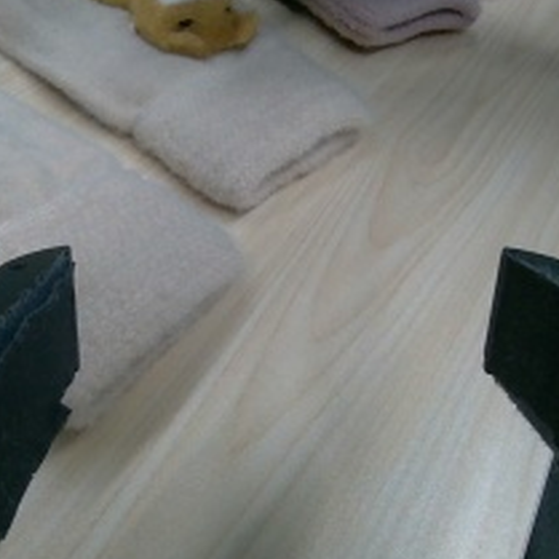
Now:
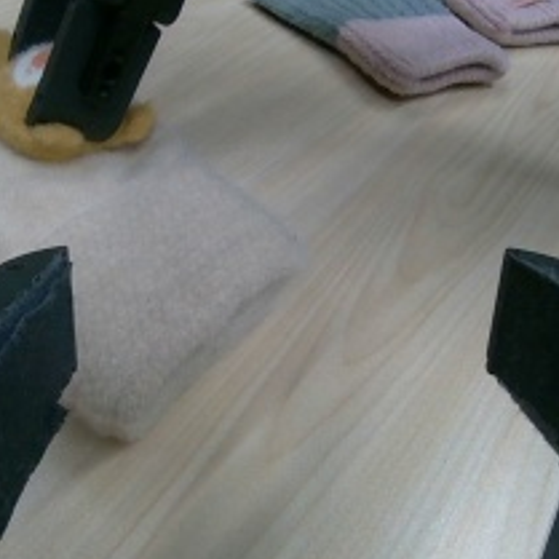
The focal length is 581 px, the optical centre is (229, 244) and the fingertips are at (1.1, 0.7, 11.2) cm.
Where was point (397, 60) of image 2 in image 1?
[360, 9]
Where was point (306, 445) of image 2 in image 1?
[273, 431]
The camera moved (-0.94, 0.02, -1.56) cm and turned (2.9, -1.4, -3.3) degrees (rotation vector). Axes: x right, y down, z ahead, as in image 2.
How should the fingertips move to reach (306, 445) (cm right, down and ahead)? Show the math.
Match in image 1: (273, 431)
Lens distortion: small
With the camera's turn undone = (273, 431) rotated by (-2.9, 1.4, 3.3) degrees = (276, 467)
Disparity in x = 276 - 306 = -30 px
Pixels from centre = 276 - 229 = 47 px
Depth = (focal length * move right - pixels from centre * move ahead) / disparity = (581 * (-0.94) - 47 * (-1.56)) / (-30) = (-546.14 - (-73.32)) / (-30) = -472.82 / (-30) = 15.8 cm
Right of the camera = (x - centre x) * depth / focal length = (306 - 229) * 15.8 / 581 = 2.1 cm
Down from the camera = (y - centre y) * depth / focal length = (445 - 244) * 15.8 / 581 = 5.5 cm
From the fingertips = (right, down, depth) - fingertips = (2.1, 5.5, 15.8) - (1.1, 0.7, 11.2) = (1.0, 4.8, 4.6) cm
Between the fingers? no
